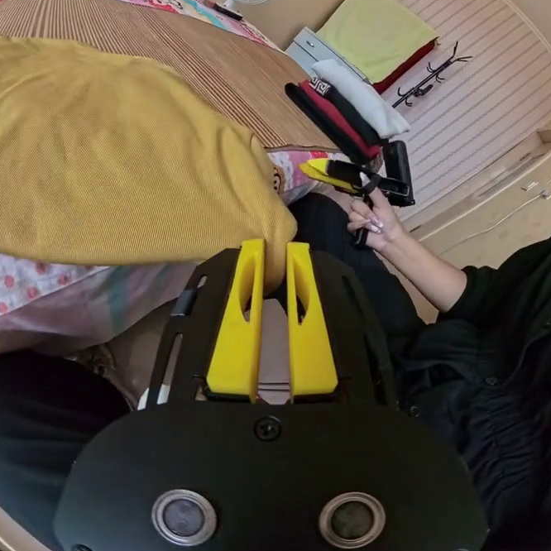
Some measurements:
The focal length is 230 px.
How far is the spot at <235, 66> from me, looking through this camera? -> about 1.5 ft
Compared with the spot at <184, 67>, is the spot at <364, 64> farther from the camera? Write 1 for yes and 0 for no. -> 1
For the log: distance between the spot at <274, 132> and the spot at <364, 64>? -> about 6.5 ft
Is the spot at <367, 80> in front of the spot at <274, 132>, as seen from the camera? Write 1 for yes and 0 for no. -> 0
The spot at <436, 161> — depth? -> about 5.7 ft
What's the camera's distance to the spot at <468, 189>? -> about 5.4 ft
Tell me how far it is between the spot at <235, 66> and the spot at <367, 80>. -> about 5.5 ft
